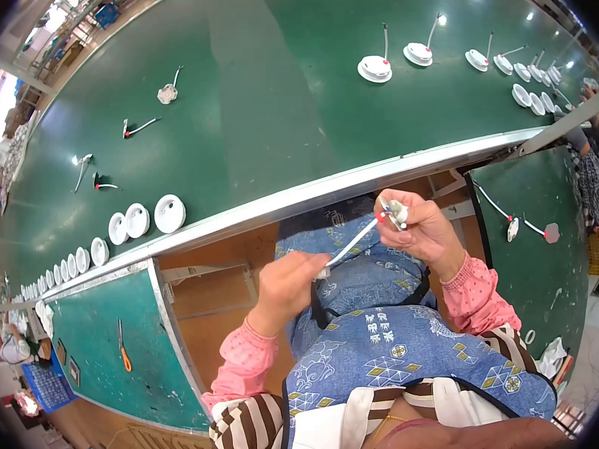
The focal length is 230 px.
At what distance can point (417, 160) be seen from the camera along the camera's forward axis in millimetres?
357

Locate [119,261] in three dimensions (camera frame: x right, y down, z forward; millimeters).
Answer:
(-431, 88, 422)

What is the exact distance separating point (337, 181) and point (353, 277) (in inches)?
7.63

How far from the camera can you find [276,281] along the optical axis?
10.52 inches

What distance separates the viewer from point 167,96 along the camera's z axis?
1.393 ft

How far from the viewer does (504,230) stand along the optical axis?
343 millimetres

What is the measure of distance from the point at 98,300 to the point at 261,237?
0.791 m

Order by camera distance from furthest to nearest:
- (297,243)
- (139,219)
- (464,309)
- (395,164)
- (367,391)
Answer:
(297,243), (139,219), (395,164), (464,309), (367,391)

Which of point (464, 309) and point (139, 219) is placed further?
point (139, 219)

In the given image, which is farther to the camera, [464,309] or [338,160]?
[338,160]

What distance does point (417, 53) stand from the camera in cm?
36.2

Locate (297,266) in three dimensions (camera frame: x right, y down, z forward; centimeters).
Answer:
(-0.2, 5.0, 27.2)

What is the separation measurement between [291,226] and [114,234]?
45.8 centimetres

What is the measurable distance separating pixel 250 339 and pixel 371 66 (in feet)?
1.768

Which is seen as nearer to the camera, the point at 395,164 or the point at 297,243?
the point at 395,164

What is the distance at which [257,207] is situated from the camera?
384 millimetres

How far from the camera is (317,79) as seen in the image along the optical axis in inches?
15.87

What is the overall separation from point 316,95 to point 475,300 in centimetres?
45.8

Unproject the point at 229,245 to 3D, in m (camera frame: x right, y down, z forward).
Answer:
(-0.374, 0.112, 1.183)

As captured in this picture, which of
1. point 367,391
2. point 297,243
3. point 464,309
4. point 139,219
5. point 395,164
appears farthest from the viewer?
point 297,243

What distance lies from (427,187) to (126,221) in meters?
1.169

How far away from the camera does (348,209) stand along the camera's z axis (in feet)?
2.175

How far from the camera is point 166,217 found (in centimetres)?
40.2
